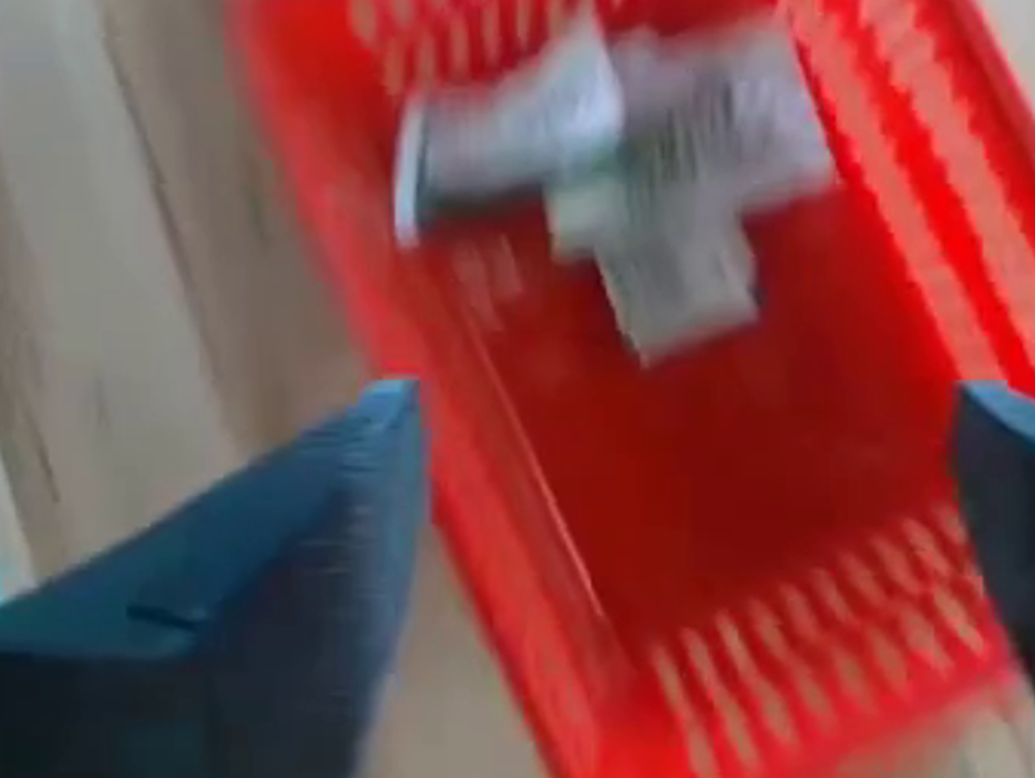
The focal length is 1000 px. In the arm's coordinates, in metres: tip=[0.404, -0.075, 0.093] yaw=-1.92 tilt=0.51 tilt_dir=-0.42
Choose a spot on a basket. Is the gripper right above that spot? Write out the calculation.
Basket: at (806, 411)
Where the gripper would land: (633, 411)
Gap right in the picture ≈ 0.036 m
Gap up in the picture ≈ 0.000 m
Picture right, in the arm's axes = (cos(yaw), sin(yaw)) = (cos(-1.92), sin(-1.92)) = (-0.342, -0.940)
Picture up, in the arm's axes = (-sin(yaw), cos(yaw)) = (0.940, -0.342)
Move = gap right · picture right + gap up · picture up = 0.036 · (-0.342, -0.940) + 0.000 · (0.940, -0.342) = (-0.012, -0.034) m
Goal = tip + move = (0.404, -0.075) + (-0.012, -0.034) = (0.392, -0.109) m
Length of the move = √((-0.012)² + (-0.034)²) = 0.036 m
Lined up (within 0.02 m)? 0.036 ≥ 0.02, so no
